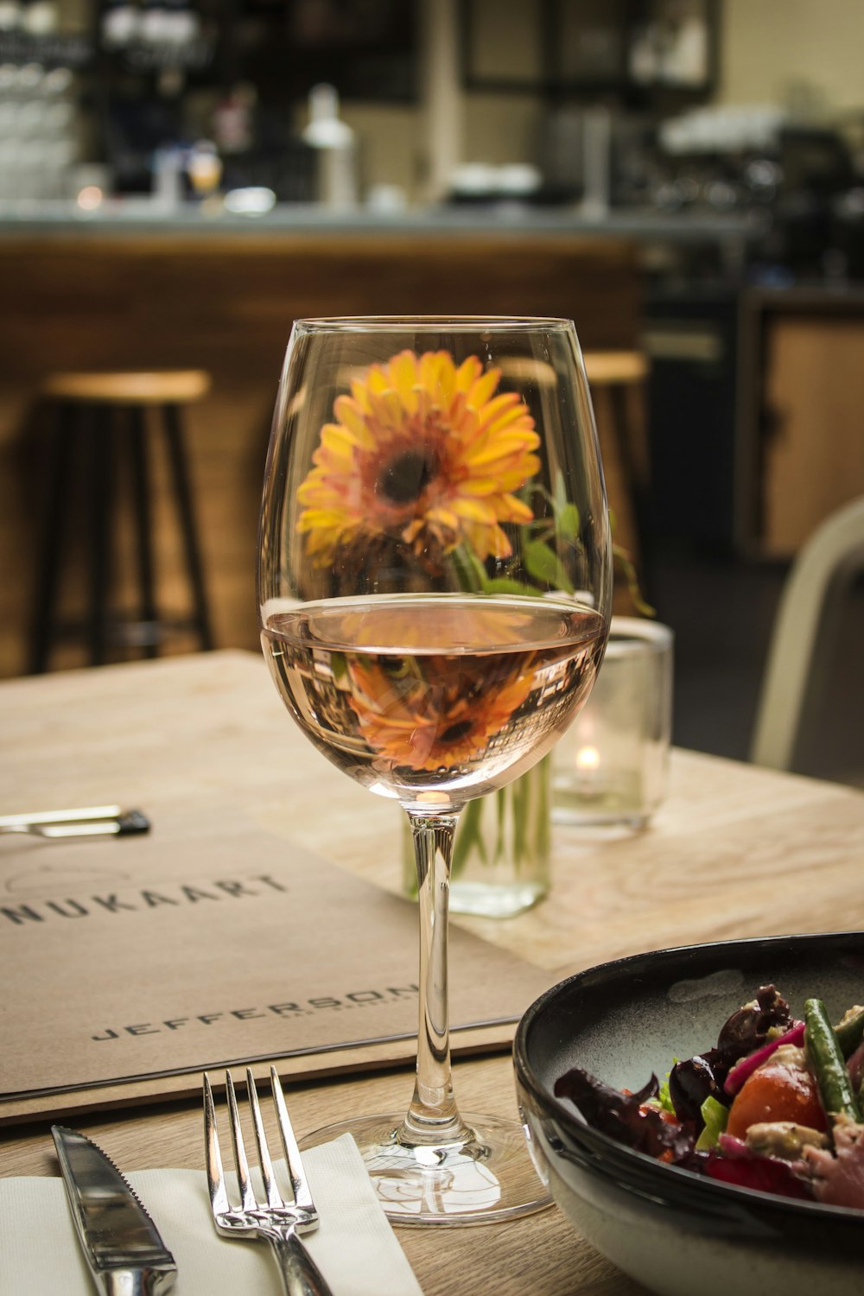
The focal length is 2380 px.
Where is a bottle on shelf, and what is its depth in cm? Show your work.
Pixel: (332, 149)
Edges: (320, 85), (341, 206)
Size in pixels = √((341 − 320)² + (206 − 85)²) = 123 px
Actual size ≈ 24.8 cm
Depth = focal length × actual size / size in pixels = 2380 × 24.8 / 123 = 479.9 cm
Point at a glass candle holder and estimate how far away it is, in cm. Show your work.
Pixel: (619, 733)
Edges: (594, 822), (653, 622)
Size in pixels = √((653 − 594)² + (822 − 622)²) = 209 px
Actual size ≈ 7.4 cm
Depth = focal length × actual size / size in pixels = 2380 × 7.4 / 209 = 84.3 cm
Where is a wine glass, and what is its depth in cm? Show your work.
Pixel: (433, 634)
Edges: (427, 316), (439, 1217)
Size in pixels = √((439 − 427)² + (1217 − 316)²) = 901 px
Actual size ≈ 21.9 cm
Depth = focal length × actual size / size in pixels = 2380 × 21.9 / 901 = 57.8 cm
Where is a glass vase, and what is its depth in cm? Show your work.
Pixel: (498, 849)
Edges: (449, 907), (550, 757)
Size in pixels = √((550 − 449)² + (907 − 757)²) = 181 px
Actual size ≈ 5.8 cm
Depth = focal length × actual size / size in pixels = 2380 × 5.8 / 181 = 76.3 cm
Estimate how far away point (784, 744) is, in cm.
119.1
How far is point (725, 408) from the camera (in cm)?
463.6
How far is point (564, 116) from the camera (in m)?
6.127
